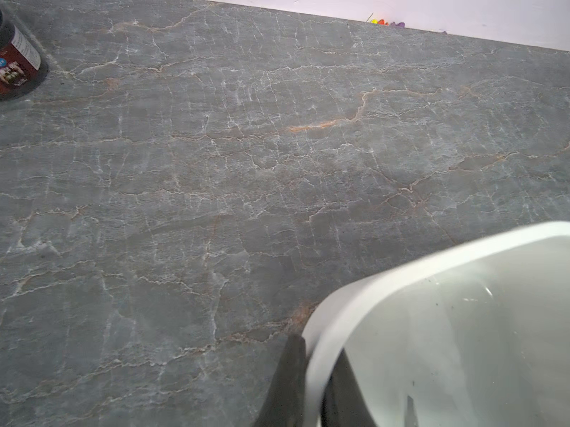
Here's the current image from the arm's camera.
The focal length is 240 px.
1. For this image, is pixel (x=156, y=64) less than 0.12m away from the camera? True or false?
false
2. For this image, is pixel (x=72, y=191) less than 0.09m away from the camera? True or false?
false
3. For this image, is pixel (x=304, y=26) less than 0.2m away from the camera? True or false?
false
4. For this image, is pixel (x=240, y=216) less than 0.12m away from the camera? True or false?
false
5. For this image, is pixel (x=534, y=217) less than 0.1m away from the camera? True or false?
false
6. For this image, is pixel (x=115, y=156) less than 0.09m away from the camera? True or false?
false
